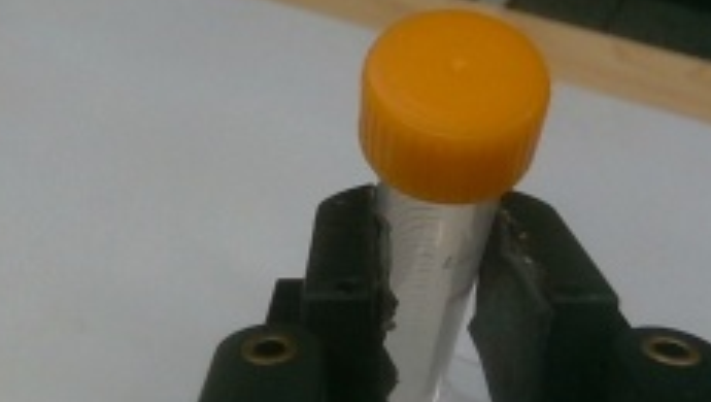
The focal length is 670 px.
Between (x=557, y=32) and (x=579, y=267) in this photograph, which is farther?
(x=557, y=32)

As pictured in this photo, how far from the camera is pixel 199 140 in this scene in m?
0.336

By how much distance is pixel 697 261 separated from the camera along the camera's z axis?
0.295 meters

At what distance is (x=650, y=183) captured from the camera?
32.7 centimetres

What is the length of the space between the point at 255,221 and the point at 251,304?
0.149 feet

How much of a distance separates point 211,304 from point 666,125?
25.6 centimetres

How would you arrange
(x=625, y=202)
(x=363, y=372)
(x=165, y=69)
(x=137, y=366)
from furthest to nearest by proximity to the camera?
(x=165, y=69)
(x=625, y=202)
(x=137, y=366)
(x=363, y=372)

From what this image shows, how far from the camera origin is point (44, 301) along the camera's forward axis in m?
0.267

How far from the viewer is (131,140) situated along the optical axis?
1.096ft

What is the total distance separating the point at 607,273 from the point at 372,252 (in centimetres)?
23.0

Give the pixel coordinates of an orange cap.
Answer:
(452, 109)

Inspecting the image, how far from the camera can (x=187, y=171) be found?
0.321 meters

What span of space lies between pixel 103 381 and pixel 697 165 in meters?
0.294

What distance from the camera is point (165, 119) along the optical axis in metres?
0.346

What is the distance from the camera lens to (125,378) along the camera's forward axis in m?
0.246

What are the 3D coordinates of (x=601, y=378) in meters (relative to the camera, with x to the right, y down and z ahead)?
(0.028, 0.020, 0.076)

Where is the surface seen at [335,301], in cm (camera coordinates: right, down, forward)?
(-0.2, 1.1, 7.5)

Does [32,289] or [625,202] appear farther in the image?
[625,202]
